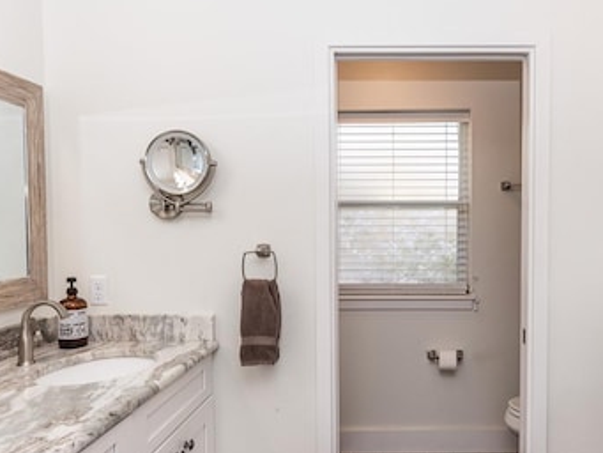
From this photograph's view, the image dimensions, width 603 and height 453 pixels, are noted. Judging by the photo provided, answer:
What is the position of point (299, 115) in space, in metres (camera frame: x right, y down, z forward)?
(0.01, -0.43, 1.92)

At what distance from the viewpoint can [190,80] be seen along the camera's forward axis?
79.0 inches

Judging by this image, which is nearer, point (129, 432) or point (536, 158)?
point (129, 432)

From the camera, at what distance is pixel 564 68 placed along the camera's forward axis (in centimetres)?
173

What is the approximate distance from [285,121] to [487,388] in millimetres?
1988

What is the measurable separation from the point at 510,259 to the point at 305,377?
1.54m

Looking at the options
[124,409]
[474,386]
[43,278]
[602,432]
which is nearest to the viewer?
[124,409]

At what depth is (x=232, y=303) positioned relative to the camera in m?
1.97

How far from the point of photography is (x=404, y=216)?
9.49 ft

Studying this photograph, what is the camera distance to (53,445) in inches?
43.0

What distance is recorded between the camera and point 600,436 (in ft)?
5.54

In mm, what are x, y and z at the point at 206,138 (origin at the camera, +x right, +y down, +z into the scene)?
(-351, -341, 1989)

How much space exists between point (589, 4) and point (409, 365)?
2092mm

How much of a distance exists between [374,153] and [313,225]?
3.94 feet

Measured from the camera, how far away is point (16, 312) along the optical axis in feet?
6.29

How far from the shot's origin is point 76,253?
209cm

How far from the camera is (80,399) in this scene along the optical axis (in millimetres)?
1360

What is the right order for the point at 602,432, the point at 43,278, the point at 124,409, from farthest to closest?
the point at 43,278 → the point at 602,432 → the point at 124,409

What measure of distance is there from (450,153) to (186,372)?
1.98m

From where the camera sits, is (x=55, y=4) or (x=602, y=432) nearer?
(x=602, y=432)

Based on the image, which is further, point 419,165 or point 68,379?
point 419,165

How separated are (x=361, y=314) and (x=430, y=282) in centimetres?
47

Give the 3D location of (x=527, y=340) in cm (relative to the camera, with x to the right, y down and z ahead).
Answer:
(92, 46, 176)
